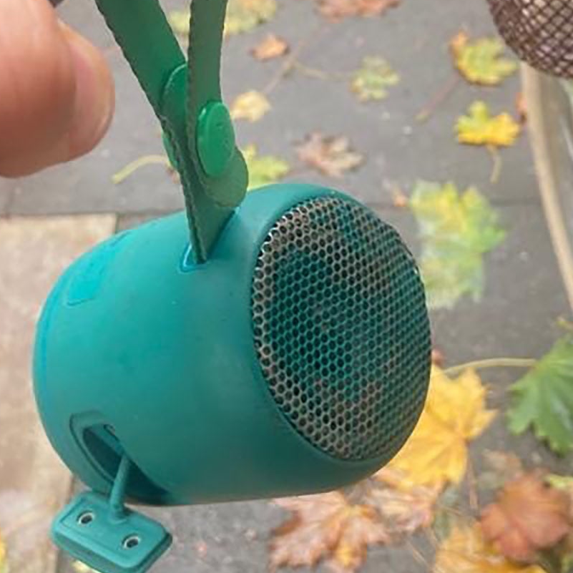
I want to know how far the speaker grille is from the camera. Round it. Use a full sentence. The z-distance from the camera to the speaker grille is 36 centimeters.
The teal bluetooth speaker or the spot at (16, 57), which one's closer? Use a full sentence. Looking at the spot at (16, 57) and the teal bluetooth speaker, what sits nearer the lens is the spot at (16, 57).
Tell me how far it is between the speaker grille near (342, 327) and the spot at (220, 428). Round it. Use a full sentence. The segment joining the speaker grille near (342, 327) and the spot at (220, 428) has a length of 3 centimeters.
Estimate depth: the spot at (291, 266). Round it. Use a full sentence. The depth of the spot at (291, 266) is 35 centimeters.
